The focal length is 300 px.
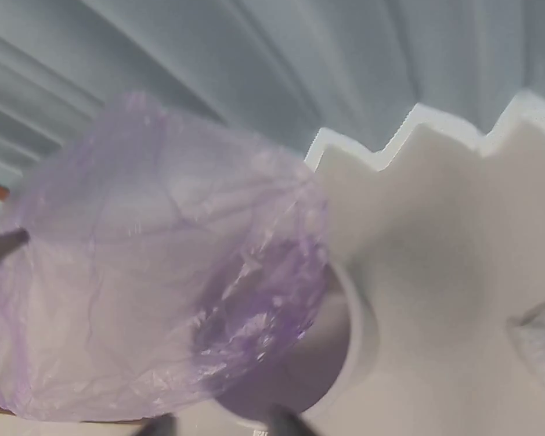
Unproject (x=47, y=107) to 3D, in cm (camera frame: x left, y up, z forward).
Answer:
(48.9, 26.7, 54.8)

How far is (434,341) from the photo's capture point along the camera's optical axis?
1.399ft

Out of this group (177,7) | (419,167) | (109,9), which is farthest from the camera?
(419,167)

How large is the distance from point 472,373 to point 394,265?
21.7cm

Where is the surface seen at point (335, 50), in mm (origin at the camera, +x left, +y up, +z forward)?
(-94, 236, 407)

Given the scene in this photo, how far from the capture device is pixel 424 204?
53.0 centimetres

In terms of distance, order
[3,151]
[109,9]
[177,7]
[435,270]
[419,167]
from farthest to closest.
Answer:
[3,151] > [419,167] > [435,270] > [177,7] > [109,9]

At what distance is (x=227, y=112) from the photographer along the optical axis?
502 mm

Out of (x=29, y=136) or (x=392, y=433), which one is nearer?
(x=392, y=433)

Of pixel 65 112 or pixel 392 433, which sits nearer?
pixel 392 433

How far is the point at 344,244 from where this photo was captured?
580 millimetres

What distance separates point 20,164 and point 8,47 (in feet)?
1.776

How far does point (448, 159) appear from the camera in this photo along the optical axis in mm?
537

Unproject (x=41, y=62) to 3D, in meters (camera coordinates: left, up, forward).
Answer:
(0.380, 0.284, 0.400)

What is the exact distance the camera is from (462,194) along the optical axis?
50.0 centimetres

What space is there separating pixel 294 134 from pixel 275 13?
267 millimetres

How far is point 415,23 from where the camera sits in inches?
15.92

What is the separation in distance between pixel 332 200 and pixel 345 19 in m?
0.343

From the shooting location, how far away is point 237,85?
495 mm

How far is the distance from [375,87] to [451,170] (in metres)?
0.205

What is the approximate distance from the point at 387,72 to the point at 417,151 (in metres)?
0.168

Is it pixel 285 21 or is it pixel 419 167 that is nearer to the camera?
pixel 285 21

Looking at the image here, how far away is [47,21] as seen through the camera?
357mm
